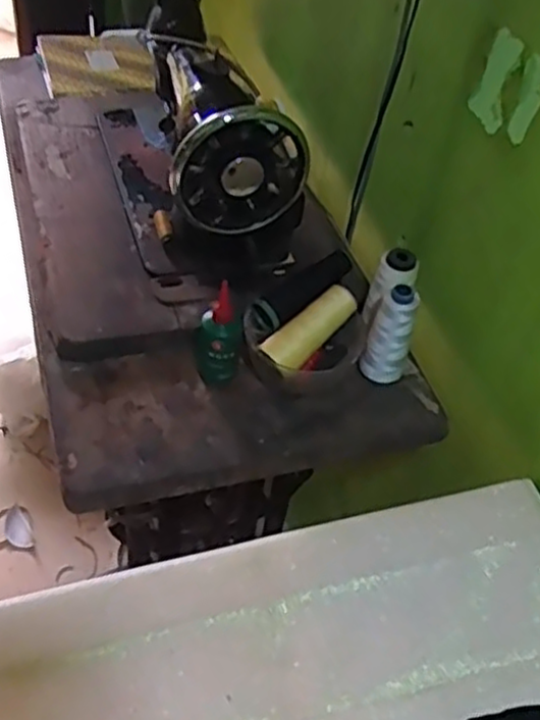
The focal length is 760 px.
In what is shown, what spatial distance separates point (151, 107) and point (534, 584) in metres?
0.830

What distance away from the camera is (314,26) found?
111.5 centimetres

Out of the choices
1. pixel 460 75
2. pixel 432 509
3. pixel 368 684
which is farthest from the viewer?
pixel 460 75

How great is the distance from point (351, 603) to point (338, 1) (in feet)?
2.628

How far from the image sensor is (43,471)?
1.571 metres

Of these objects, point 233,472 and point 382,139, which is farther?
point 382,139

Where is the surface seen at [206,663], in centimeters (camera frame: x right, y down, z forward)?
(-4.9, 23.1, 58.0)

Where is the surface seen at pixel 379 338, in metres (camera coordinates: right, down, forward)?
(0.112, -0.023, 0.782)

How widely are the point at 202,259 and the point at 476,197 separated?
0.962ft

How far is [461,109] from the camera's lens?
0.775m

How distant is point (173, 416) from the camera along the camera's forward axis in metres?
0.755

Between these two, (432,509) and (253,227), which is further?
(253,227)

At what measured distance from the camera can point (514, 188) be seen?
710mm

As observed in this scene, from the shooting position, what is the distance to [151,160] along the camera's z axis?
40.48 inches

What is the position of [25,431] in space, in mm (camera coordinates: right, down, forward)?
(-526, 155, 1623)

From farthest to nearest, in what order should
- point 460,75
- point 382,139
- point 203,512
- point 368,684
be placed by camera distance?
point 203,512
point 382,139
point 460,75
point 368,684

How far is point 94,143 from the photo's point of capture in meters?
1.032

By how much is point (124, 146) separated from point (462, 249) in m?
0.496

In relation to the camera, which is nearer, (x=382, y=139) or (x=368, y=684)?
(x=368, y=684)

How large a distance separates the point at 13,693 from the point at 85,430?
0.252 m

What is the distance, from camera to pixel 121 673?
0.566 m

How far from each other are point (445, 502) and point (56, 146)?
27.28 inches

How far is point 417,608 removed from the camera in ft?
2.075
